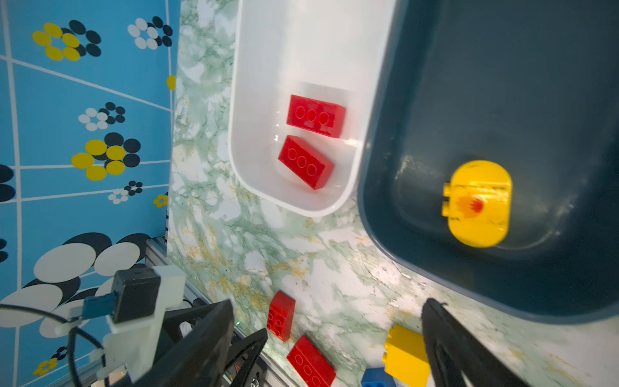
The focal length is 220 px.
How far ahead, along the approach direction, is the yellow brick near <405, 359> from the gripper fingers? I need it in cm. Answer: 5.7cm.
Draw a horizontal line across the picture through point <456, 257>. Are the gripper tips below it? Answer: Yes.
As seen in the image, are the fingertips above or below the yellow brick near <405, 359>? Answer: Above.
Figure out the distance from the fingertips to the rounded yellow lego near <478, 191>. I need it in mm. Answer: 146mm.
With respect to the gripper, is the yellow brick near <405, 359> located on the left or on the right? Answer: Right.
